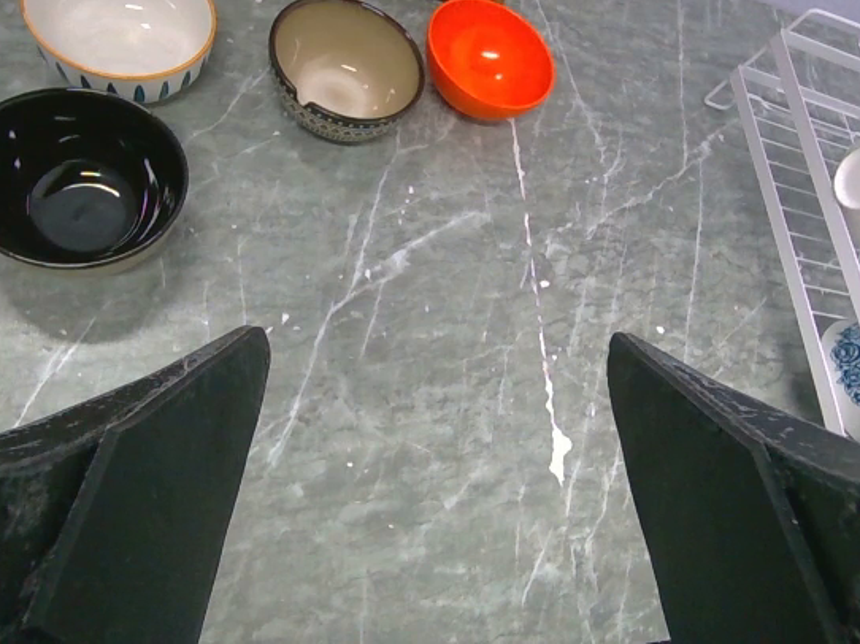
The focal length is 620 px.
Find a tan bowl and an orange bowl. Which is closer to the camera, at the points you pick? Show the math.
Tan bowl: at (345, 61), depth: about 47.9 cm
Orange bowl: at (489, 56), depth: about 53.8 cm
Depths: 47.9 < 53.8
Closer to the camera: tan bowl
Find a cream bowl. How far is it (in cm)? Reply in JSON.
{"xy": [118, 13], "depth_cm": 42.6}
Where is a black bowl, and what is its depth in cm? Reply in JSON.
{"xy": [70, 178], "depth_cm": 36.7}
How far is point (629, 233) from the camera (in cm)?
55.1
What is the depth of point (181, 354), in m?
0.37
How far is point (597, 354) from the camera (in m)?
0.48
